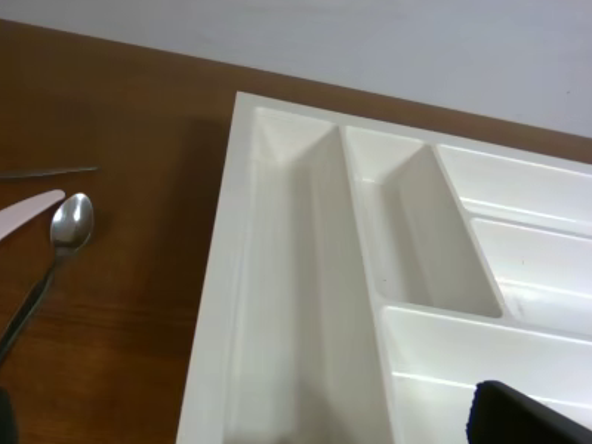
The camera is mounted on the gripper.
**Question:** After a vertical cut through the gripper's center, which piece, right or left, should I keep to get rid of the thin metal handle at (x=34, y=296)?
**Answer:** right

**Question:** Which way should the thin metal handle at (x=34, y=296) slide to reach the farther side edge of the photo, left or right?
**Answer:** right

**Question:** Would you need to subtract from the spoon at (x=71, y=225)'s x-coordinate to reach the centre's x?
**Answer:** no

